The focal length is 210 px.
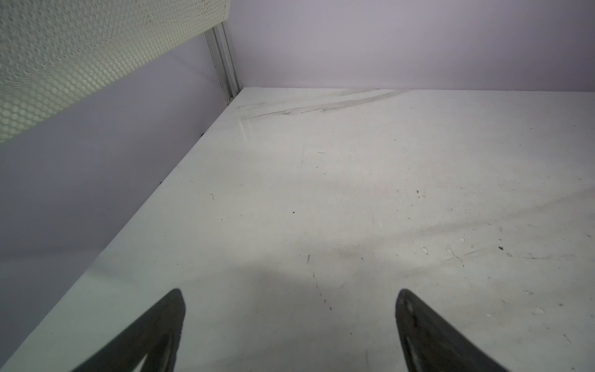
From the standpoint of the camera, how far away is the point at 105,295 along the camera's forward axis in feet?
0.590

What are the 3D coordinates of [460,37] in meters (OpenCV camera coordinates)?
(0.258, -0.208, 0.320)

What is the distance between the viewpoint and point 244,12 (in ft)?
1.232

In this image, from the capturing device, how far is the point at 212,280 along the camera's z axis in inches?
7.01

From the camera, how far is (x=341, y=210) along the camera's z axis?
8.19 inches

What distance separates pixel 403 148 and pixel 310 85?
0.818 ft

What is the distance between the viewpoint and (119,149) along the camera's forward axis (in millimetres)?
248

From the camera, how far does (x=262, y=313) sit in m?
0.156

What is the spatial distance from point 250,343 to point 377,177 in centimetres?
18.6

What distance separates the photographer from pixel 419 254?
0.171 meters

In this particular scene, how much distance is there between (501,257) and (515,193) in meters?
0.076

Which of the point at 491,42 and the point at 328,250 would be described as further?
the point at 491,42

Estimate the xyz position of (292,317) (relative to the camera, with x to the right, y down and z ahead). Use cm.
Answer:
(0.0, 9.2, 15.2)

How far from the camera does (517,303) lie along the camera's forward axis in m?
0.142

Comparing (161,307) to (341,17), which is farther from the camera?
(341,17)

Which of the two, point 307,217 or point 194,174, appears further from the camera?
point 194,174

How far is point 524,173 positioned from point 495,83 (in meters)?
0.219

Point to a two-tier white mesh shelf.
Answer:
(64,58)
